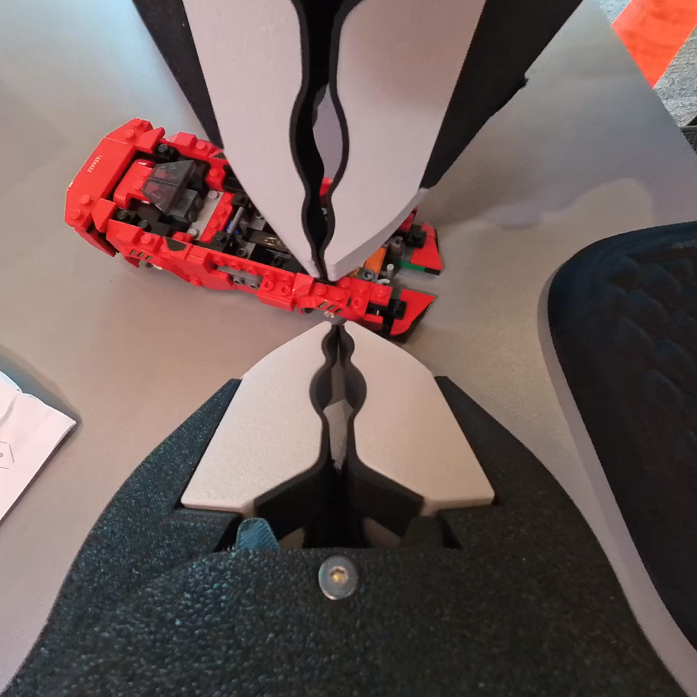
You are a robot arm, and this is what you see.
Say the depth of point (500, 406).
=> Approximately 14.8 centimeters.
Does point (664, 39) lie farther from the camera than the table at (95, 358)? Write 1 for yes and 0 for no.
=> 1
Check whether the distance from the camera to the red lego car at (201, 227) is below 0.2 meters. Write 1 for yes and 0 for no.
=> 1
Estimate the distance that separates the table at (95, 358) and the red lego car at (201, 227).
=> I get 8.1 centimeters.
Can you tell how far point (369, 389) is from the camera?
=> Depth: 9.2 centimeters.
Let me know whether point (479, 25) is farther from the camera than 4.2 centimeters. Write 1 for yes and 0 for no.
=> 1
